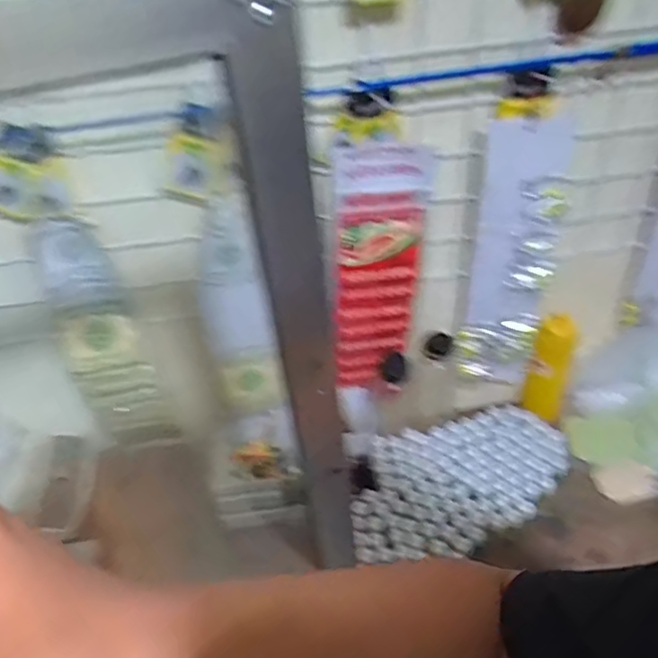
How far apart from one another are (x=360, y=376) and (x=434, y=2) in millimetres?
481

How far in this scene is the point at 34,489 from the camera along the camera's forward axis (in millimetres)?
828

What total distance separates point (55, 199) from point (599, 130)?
644 millimetres

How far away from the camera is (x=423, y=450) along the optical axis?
916 millimetres

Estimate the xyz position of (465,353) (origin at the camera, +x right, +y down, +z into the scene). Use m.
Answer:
(0.195, 0.035, 0.915)

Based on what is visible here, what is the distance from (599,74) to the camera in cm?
68.5

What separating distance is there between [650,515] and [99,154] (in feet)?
2.723

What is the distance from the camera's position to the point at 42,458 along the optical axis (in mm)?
846

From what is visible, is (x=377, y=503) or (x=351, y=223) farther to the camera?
(x=377, y=503)

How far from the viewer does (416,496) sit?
86.5cm

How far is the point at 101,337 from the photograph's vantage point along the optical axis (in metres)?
0.761

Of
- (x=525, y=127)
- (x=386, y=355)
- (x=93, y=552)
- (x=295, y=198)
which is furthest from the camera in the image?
(x=386, y=355)

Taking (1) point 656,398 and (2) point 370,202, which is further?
(1) point 656,398

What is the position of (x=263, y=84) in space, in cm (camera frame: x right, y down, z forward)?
(-2.5, -9.3, 24.2)

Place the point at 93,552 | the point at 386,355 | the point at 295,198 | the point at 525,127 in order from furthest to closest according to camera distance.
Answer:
the point at 386,355, the point at 93,552, the point at 525,127, the point at 295,198

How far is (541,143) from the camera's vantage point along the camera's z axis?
0.702 m

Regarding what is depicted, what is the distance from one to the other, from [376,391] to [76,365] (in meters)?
0.403

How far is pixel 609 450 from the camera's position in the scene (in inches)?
39.77

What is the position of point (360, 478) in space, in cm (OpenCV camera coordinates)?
(4.3, 20.6, 87.8)

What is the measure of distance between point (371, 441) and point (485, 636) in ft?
1.852

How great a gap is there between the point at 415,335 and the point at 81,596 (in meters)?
0.702

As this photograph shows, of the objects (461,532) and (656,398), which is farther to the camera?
(656,398)

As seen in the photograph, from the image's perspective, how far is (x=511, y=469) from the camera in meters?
0.887
